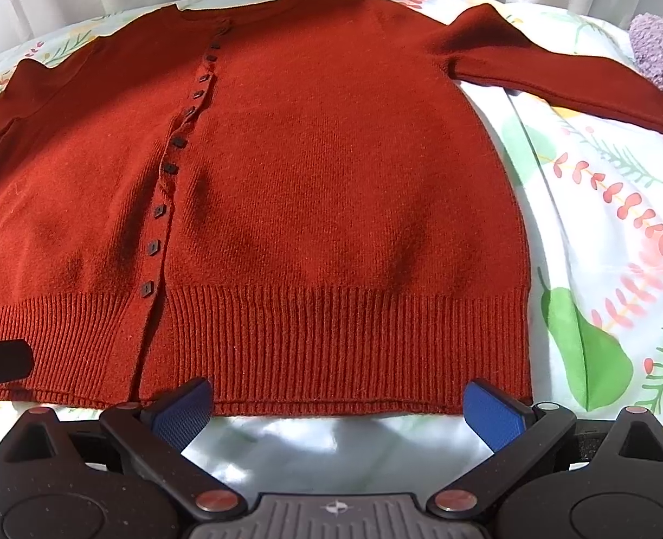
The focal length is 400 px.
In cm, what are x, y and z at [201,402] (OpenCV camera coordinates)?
(-4.0, 4.0, 11.5)

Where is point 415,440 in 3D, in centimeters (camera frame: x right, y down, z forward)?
(4.1, 8.3, 18.0)

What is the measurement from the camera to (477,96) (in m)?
0.33

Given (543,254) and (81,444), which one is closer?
(81,444)

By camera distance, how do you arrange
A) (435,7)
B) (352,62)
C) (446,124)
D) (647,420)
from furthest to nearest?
(435,7) → (352,62) → (446,124) → (647,420)

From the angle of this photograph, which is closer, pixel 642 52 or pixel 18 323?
pixel 18 323

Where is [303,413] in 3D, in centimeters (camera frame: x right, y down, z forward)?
(-1.4, 6.8, 18.4)

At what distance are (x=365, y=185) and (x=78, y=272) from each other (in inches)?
7.86

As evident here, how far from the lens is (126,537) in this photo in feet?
0.14

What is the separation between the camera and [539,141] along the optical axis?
289 mm

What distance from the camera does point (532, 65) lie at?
342 millimetres

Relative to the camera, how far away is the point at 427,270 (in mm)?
222

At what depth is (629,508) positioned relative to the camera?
43 mm

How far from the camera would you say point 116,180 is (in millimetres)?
278

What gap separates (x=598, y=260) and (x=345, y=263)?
17.2cm

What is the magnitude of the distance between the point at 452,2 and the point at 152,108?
0.41m

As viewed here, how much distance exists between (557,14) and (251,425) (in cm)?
59.6

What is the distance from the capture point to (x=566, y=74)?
33.7 centimetres

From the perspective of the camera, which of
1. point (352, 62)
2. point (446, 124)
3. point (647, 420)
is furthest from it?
point (352, 62)

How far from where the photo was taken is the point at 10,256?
24.5cm

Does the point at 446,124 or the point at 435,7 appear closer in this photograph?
the point at 446,124

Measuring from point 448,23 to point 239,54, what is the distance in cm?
24.9

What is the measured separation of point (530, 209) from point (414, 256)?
10.1 cm
